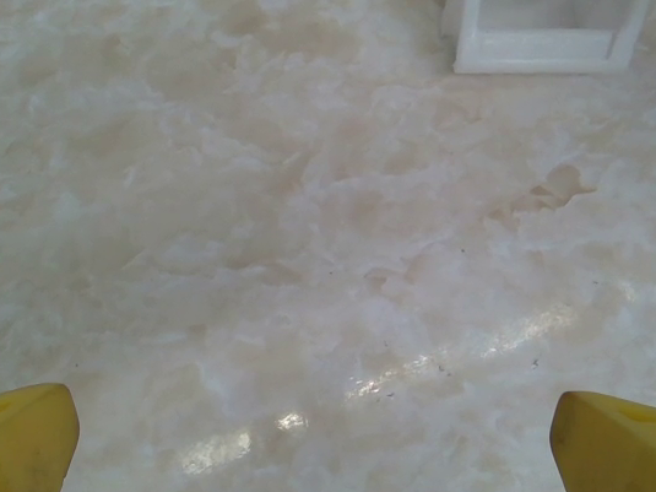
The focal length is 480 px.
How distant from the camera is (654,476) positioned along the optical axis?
0.072 metres

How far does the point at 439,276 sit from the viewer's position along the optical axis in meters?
0.327

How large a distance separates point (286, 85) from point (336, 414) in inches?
9.55

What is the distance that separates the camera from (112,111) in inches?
14.32

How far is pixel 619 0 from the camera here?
0.334 metres

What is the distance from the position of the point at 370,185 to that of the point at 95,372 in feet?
0.733

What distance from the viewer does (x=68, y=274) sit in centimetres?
32.5

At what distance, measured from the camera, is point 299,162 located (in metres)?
0.352

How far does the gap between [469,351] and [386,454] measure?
0.269ft

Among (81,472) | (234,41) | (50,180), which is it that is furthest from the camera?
(234,41)

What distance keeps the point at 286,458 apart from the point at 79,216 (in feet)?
0.718

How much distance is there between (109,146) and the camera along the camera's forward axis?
0.354 meters

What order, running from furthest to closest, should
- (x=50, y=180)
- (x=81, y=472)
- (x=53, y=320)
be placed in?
(x=50, y=180)
(x=53, y=320)
(x=81, y=472)

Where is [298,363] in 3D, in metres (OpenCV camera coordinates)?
(-0.019, 0.075, 0.309)

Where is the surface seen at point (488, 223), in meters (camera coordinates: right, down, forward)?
(0.111, -0.015, 0.339)

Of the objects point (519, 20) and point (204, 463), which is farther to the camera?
point (519, 20)

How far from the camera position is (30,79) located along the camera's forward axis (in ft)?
1.223

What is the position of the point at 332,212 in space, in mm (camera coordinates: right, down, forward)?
(3, -23, 340)

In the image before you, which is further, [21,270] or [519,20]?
[519,20]

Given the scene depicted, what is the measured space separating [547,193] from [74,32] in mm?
394

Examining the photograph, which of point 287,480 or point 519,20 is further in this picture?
point 519,20

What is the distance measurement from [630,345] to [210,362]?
270 mm

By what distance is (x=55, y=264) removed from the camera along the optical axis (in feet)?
1.073
